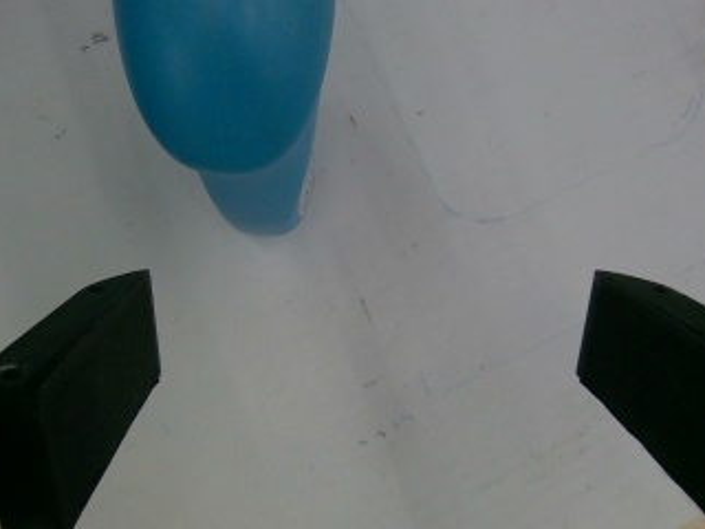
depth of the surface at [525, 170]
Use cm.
Around 28.2cm
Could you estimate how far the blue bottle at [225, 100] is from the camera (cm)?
Around 10.9cm
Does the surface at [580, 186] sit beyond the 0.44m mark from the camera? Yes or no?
No
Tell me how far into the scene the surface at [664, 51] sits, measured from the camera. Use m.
Around 0.296m
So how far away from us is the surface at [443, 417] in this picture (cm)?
Around 26.6cm
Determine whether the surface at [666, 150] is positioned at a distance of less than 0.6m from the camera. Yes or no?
Yes
